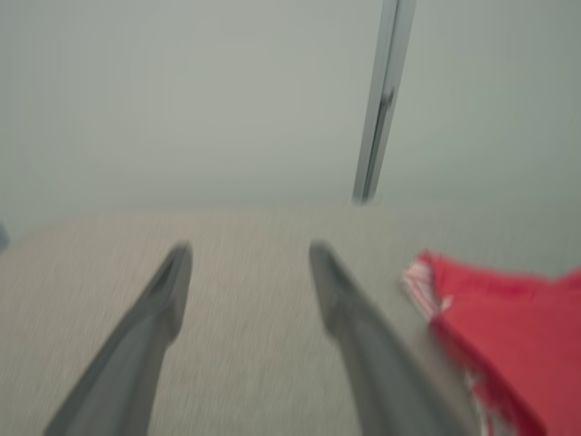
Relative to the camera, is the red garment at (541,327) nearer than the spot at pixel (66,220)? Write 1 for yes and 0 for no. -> 1
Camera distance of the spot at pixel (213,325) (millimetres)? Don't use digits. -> Two hundred forty-eight millimetres
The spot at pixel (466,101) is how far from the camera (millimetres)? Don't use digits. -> Seven hundred fifty-seven millimetres
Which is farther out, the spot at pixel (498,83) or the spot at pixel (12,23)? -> The spot at pixel (498,83)
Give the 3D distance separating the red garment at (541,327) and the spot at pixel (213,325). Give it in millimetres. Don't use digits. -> Two hundred forty-eight millimetres
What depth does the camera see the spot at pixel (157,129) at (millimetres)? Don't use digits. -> Six hundred sixty-eight millimetres
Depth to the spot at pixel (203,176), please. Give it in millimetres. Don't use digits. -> Seven hundred thirty-six millimetres
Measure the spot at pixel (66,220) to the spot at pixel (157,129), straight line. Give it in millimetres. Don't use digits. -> Three hundred twenty-four millimetres
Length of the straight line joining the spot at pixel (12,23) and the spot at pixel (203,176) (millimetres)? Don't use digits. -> Four hundred ninety-five millimetres
